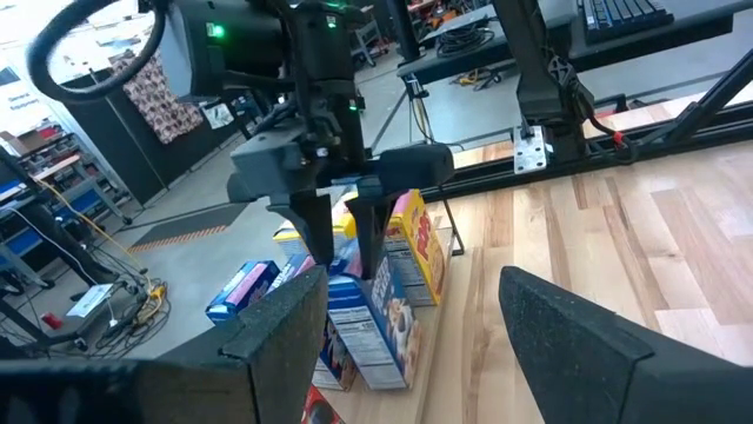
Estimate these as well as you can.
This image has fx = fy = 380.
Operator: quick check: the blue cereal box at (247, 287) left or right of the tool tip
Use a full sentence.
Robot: In this image, the blue cereal box at (247, 287) sits on the gripper's left.
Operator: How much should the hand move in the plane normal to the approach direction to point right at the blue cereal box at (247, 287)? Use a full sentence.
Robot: In the gripper's own frame, pointing the fingers straight at the blue cereal box at (247, 287) calls for a shift of 13.9 centimeters left and 13.6 centimeters down.
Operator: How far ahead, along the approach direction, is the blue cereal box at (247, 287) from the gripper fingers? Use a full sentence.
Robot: To be level with the blue cereal box at (247, 287), the gripper must still advance 22.6 centimeters.
